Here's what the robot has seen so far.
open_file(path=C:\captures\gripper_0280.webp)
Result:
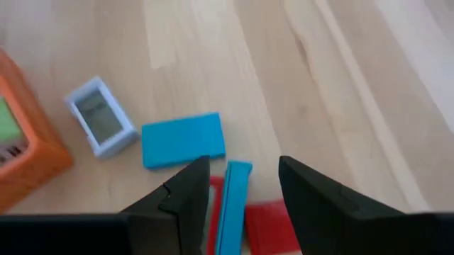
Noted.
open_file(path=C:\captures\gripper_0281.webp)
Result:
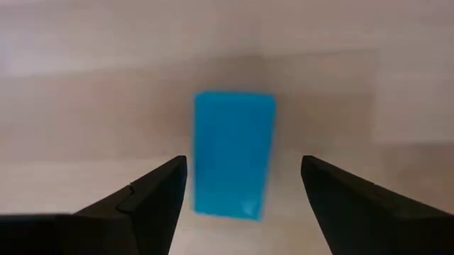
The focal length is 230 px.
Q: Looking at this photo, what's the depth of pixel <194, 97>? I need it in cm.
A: 11.8 centimetres.
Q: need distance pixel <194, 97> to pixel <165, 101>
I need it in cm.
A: 1.6 centimetres.
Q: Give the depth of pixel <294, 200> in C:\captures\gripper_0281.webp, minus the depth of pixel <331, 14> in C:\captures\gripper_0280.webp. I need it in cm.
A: -9.9 centimetres.
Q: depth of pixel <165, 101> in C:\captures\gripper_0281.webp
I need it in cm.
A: 12.0 centimetres.
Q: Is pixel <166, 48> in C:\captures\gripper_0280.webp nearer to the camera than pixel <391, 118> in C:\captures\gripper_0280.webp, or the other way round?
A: Pixel <391, 118> in C:\captures\gripper_0280.webp.
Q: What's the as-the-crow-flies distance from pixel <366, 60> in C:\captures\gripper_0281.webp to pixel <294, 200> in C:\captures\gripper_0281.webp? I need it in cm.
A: 8.1 centimetres.
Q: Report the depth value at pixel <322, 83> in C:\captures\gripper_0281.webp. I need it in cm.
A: 11.1 centimetres.
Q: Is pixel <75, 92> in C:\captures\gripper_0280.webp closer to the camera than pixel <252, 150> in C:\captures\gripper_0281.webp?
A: No.
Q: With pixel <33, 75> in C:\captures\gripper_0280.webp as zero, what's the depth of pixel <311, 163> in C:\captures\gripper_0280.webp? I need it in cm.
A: -3.4 centimetres.
